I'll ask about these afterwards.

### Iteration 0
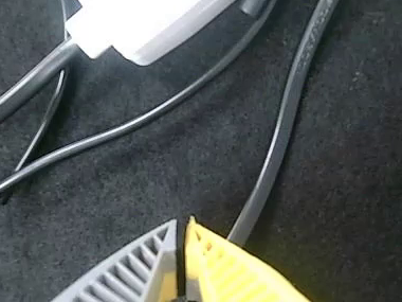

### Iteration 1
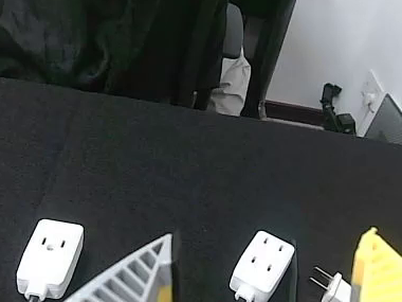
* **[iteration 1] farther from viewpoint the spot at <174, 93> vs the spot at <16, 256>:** The spot at <174, 93>.
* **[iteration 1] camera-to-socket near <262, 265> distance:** 319 mm.
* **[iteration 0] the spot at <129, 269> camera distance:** 108 mm.
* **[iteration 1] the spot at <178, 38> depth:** 660 mm.
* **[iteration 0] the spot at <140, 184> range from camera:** 135 mm.
